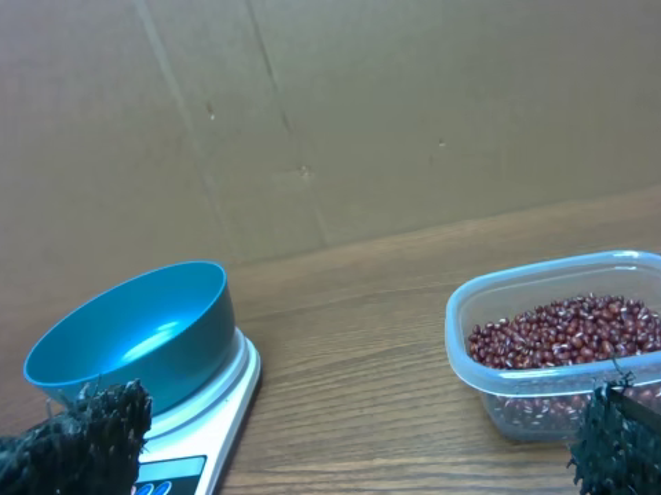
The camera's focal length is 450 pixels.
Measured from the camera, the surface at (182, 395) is 36.2 cm away.
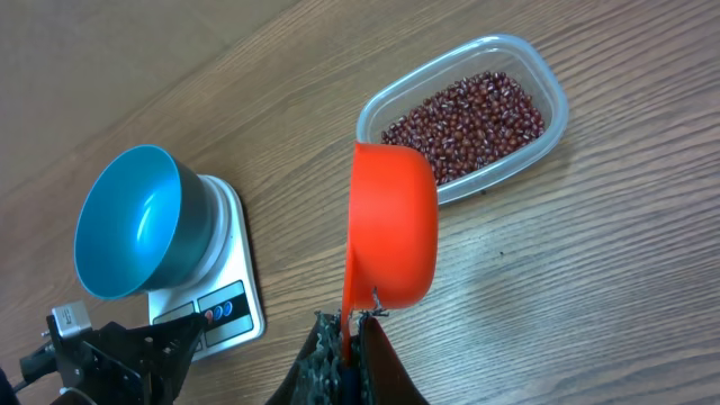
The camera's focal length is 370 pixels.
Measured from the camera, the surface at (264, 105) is 49.5 cm away.
